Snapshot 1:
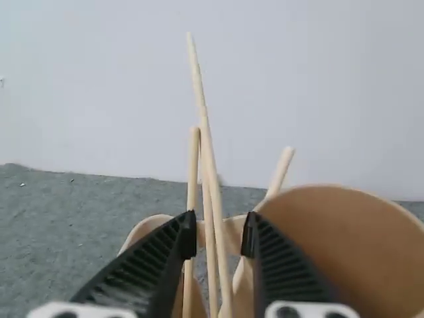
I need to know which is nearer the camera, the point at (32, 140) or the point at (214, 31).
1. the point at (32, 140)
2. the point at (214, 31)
2

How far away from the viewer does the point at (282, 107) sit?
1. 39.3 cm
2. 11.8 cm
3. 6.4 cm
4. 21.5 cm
1

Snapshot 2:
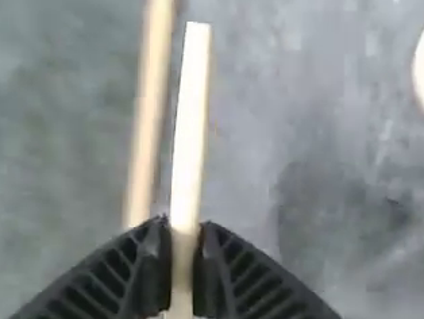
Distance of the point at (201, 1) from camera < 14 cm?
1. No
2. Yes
1

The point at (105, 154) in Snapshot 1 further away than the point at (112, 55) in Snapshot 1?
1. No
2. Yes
2

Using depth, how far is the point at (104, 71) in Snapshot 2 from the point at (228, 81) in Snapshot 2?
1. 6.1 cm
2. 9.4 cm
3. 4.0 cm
3

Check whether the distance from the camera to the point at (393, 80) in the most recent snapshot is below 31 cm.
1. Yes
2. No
1

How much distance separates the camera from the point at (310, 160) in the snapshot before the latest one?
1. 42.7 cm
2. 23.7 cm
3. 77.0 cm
1

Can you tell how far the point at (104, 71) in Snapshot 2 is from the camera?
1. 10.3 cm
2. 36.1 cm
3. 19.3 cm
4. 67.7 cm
3

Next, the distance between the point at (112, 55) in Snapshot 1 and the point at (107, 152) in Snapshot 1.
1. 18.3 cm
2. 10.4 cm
1

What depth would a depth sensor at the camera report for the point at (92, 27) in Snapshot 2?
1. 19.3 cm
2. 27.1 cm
1

